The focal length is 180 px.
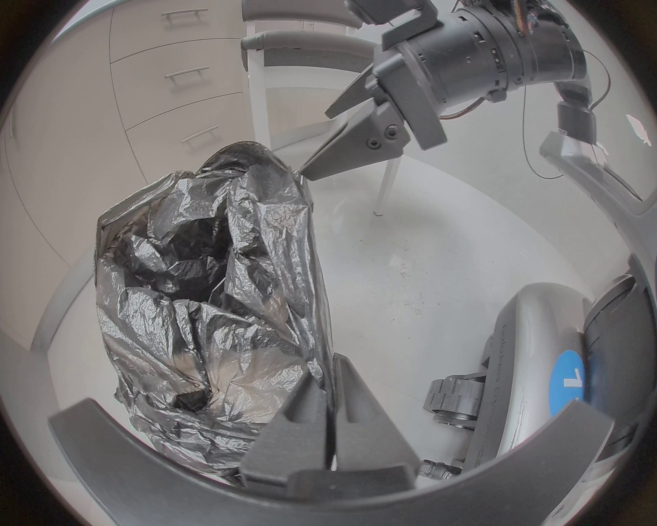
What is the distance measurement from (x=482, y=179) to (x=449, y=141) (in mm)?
309

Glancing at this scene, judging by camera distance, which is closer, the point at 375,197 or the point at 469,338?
the point at 469,338

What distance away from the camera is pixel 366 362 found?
305 millimetres

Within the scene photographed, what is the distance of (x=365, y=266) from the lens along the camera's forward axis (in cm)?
44.0

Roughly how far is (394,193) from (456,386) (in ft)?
2.25

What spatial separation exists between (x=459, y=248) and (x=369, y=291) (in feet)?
1.31

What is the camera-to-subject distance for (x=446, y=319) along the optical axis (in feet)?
1.21

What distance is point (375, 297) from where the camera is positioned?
39.1cm

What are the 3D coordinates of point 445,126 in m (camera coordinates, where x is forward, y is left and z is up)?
(0.770, -0.698, 0.814)

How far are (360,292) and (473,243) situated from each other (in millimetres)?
521

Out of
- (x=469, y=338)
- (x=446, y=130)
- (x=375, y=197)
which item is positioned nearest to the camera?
(x=469, y=338)

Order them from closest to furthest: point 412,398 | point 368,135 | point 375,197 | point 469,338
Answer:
1. point 368,135
2. point 412,398
3. point 469,338
4. point 375,197

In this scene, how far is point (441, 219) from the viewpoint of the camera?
61.0cm

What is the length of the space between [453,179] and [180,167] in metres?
1.40

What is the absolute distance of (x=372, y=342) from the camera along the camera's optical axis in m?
0.33

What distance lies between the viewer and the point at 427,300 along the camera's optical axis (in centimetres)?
39.7

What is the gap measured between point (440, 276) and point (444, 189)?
0.63m

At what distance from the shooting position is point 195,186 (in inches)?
4.69

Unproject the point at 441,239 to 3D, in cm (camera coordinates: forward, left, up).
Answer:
(53.8, -38.5, 7.9)

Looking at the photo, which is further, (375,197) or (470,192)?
(470,192)

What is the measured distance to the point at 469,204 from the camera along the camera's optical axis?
0.74 m

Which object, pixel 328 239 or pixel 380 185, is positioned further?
pixel 380 185

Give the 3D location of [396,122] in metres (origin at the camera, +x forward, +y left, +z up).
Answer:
(0.063, -0.030, 0.063)
